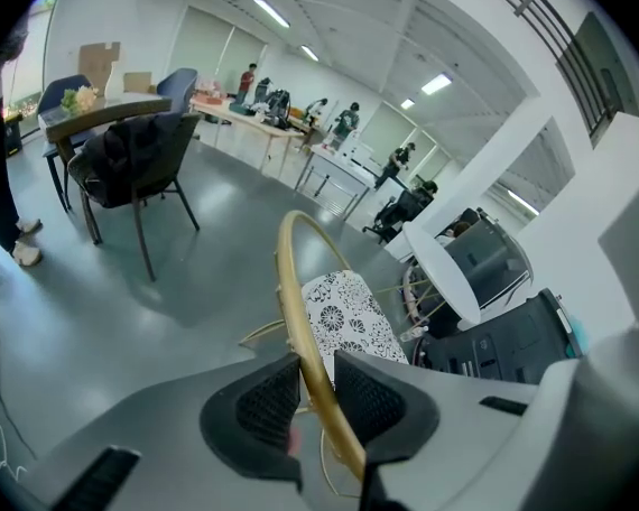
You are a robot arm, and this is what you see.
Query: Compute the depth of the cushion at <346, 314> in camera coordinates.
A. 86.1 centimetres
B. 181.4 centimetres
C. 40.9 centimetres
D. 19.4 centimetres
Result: C
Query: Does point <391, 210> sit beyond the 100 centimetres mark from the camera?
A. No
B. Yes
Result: B
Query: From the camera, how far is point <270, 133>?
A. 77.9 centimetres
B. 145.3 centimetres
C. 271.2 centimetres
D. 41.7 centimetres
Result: B
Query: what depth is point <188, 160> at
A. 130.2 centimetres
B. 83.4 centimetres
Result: A
